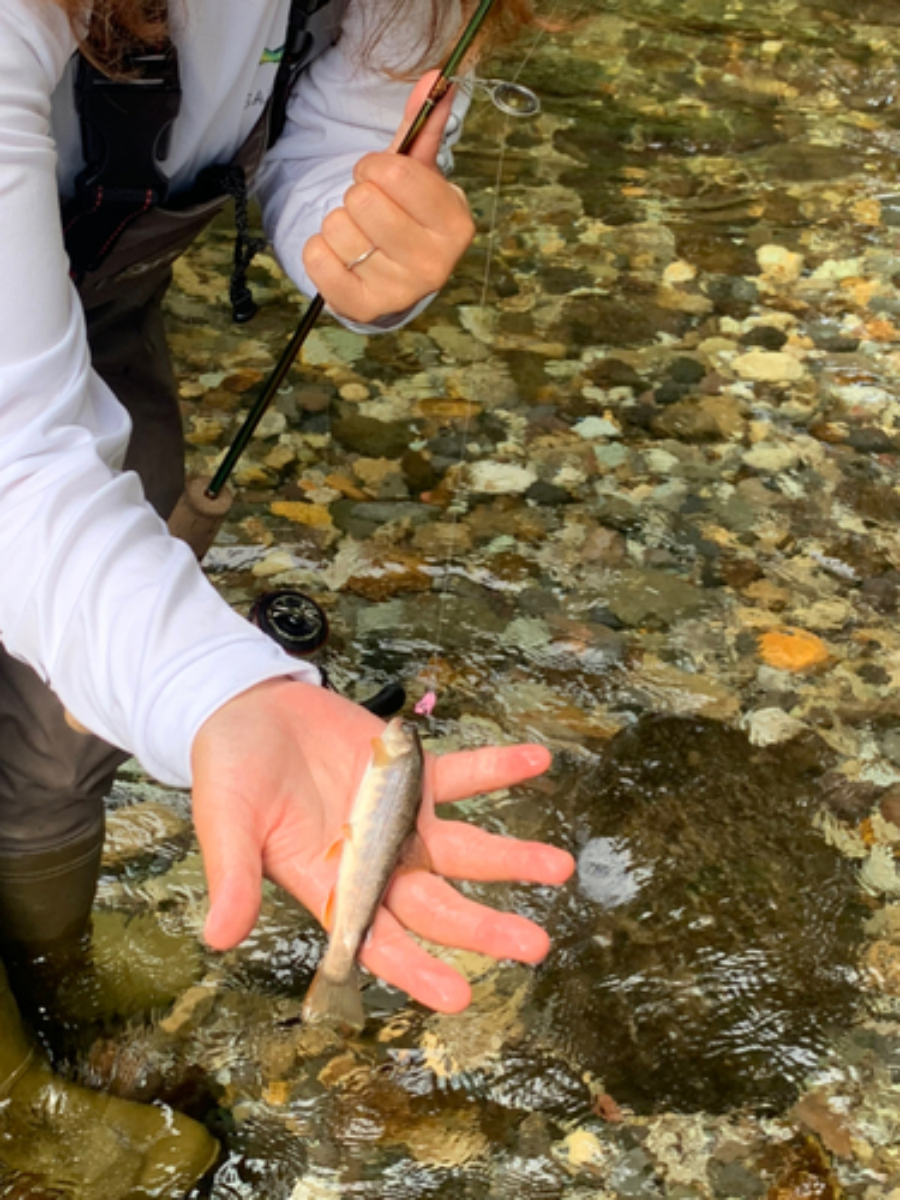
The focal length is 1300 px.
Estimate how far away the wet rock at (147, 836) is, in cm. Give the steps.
Edges: (101, 861), (188, 824)
True size: about 21.1 cm
Size in the image = sqrt((188 - 101)^2 + (861 - 824)^2) = 95 px
Depth = focal length * true size / size in the image = 1300 * 21.1 / 95 = 288.7 cm
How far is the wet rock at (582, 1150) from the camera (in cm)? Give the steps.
Edges: (551, 1150), (607, 1150)
True size: about 10.5 cm
Size in the image = 607 - 551 = 56 px
Depth = focal length * true size / size in the image = 1300 * 10.5 / 56 = 243.8 cm
